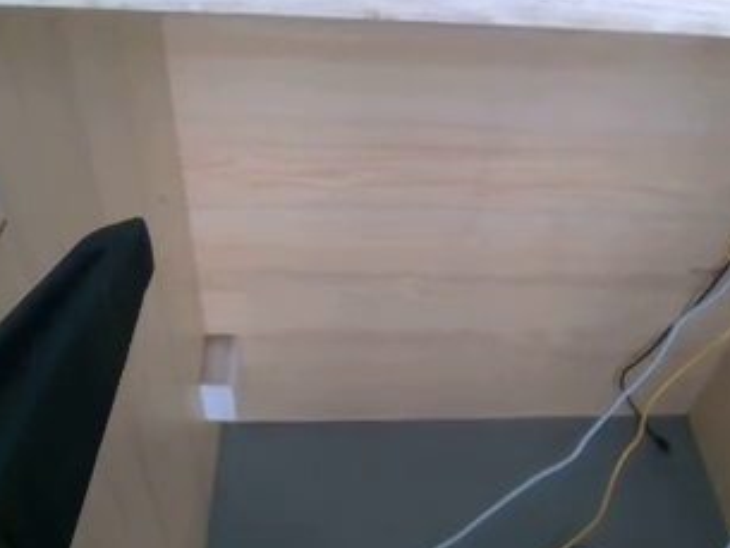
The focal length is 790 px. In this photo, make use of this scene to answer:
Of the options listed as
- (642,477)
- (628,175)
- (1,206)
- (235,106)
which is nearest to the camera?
(1,206)

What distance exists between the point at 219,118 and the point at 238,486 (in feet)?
1.784

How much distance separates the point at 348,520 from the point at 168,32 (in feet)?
2.223

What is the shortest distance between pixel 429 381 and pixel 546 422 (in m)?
0.205

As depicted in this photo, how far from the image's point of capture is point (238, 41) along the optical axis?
71.4 cm

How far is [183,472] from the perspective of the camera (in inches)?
34.48

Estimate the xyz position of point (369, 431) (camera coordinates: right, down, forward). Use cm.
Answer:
(0.4, 23.2, 114.9)

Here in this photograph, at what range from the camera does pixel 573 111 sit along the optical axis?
799 millimetres

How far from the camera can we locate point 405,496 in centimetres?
109.7

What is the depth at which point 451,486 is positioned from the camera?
1.108 m

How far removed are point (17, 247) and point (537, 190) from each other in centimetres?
59.6

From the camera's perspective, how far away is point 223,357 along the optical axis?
39.18 inches

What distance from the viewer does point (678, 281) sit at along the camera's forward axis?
0.995 meters

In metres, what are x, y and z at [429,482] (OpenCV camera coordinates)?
(0.088, 0.296, 1.111)

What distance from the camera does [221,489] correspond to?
108.0 centimetres

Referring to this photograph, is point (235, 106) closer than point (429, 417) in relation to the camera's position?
Yes

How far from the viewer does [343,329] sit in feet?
3.348

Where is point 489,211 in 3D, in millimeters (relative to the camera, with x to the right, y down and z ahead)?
(138, -69, 892)

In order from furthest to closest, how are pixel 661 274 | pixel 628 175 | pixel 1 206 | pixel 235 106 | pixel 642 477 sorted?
pixel 642 477
pixel 661 274
pixel 628 175
pixel 235 106
pixel 1 206

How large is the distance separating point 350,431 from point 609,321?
398 millimetres

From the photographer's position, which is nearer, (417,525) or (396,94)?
(396,94)

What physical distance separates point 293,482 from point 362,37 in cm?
63.5

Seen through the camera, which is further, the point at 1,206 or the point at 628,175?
the point at 628,175
